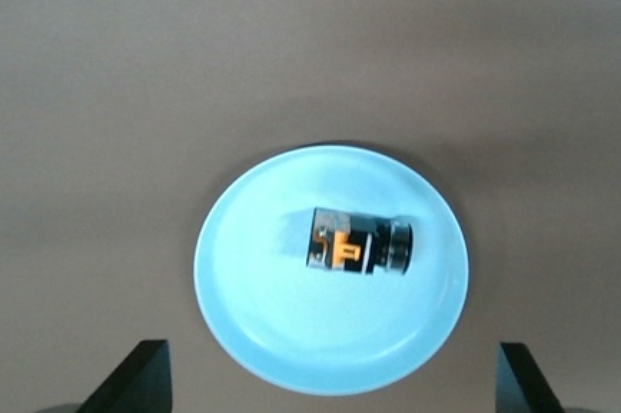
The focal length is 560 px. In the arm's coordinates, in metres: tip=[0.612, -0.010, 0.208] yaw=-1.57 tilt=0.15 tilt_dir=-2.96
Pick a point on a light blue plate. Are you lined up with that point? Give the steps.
Light blue plate: at (316, 332)
Where the gripper would land: (343, 183)
Offset right in the image ≈ -0.023 m
Offset up in the image ≈ -0.113 m
Image right, in the arm's axes = (cos(yaw), sin(yaw)) = (cos(-1.57), sin(-1.57)) = (0.001, -1.000)
Image up, in the arm's axes = (-sin(yaw), cos(yaw)) = (1.000, 0.001)
Move = offset right * image right + offset up * image up = -0.023 * (0.001, -1.000) + (-0.113) * (1.000, 0.001) = (-0.113, 0.023) m
Goal = tip + move = (0.612, -0.010) + (-0.113, 0.023) = (0.499, 0.013) m
Distance to move = sqrt((-0.113)^2 + 0.023^2) = 0.115 m
Lined up (within 0.02 m)? 0.115 >= 0.02, so no
